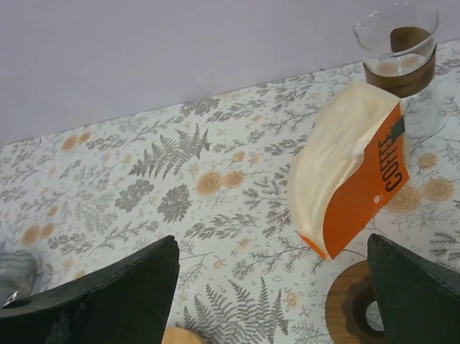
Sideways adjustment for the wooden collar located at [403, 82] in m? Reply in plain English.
The side offset from the fingertips to the wooden collar located at [403, 82] works out to 0.126 metres to the right.

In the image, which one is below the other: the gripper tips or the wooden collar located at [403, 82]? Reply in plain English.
The gripper tips appear below the wooden collar located at [403, 82] in the image.

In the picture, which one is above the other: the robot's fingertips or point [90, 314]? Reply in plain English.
The robot's fingertips appear above point [90, 314] in the picture.

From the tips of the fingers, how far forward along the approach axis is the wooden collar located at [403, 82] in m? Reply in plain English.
Along the tool axis, the wooden collar located at [403, 82] sits beyond the tool tip by 0.212 metres.

